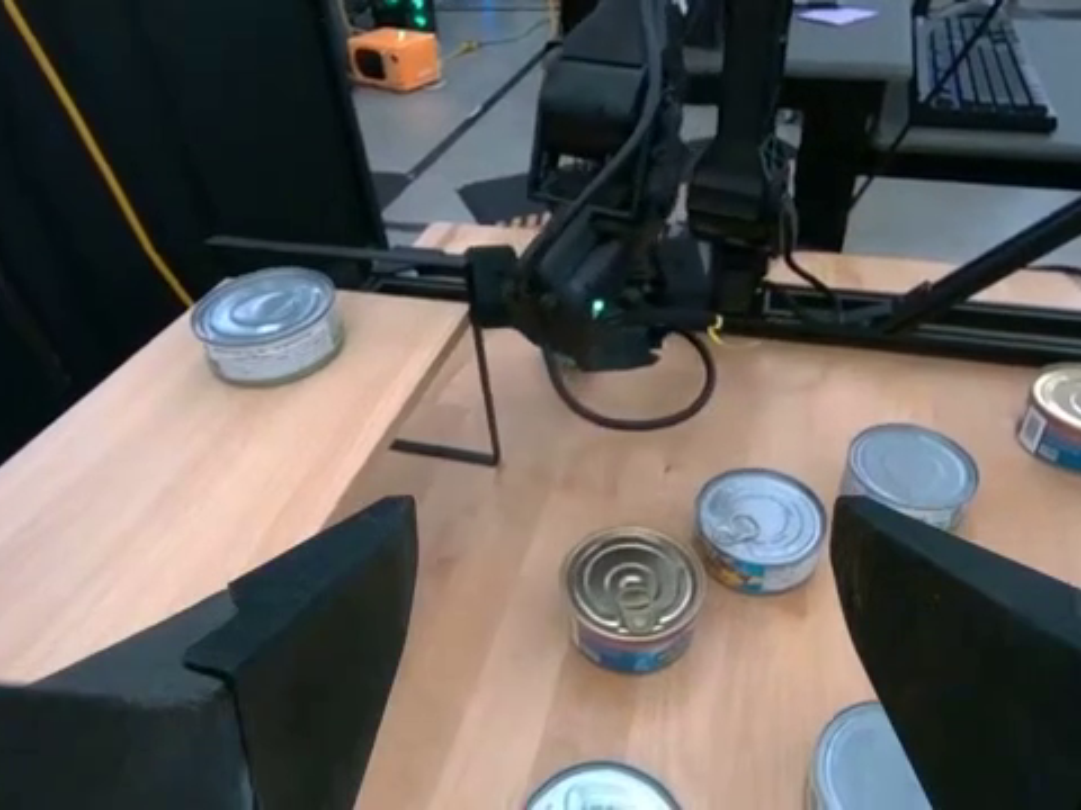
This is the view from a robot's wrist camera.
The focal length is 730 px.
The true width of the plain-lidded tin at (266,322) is eight centimetres.
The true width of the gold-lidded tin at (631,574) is eight centimetres.
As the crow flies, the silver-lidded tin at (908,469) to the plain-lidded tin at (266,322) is forty-four centimetres.
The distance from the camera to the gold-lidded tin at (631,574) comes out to forty-four centimetres.
